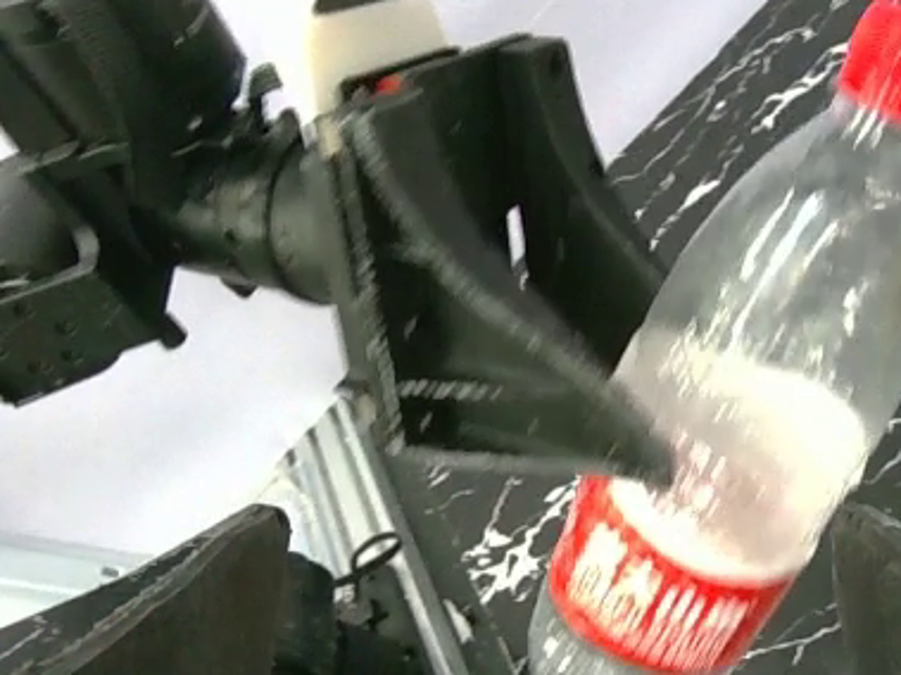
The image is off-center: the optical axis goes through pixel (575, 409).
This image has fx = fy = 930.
Q1. Give me the position of the bottle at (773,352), taking the gripper's closed fingertip point as the reference, in meters along the camera axes (x right, y down, z forward).
A1. (0.049, -0.033, 0.073)

Q2. Locate the red label relative to the gripper fingertips. Express the answer as x, y, z in meters on the camera axes x right, y down, z forward.
A2. (0.029, 0.038, 0.106)

